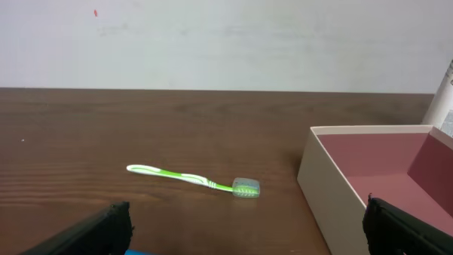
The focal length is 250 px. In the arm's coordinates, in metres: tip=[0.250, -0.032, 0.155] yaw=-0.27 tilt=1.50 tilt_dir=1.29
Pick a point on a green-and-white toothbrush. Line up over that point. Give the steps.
Green-and-white toothbrush: at (245, 188)
Spot straight below the gripper: below the image
Gap right in the image ≈ 0.020 m
Gap up in the image ≈ 0.168 m
Image right, in the arm's axes = (cos(yaw), sin(yaw)) = (cos(-0.27), sin(-0.27)) = (0.964, -0.267)
Image up, in the arm's axes = (-sin(yaw), cos(yaw)) = (0.267, 0.964)
Move = gap right × image right + gap up × image up = 0.020 × (0.964, -0.267) + 0.168 × (0.267, 0.964) = (0.064, 0.157) m
Target = tip + move = (0.250, -0.032) + (0.064, 0.157) = (0.314, 0.125) m
Distance to move = √(0.064² + 0.157²) = 0.170 m
Lined up before the move (within 0.02 m)? 0.170 ≥ 0.02, so no
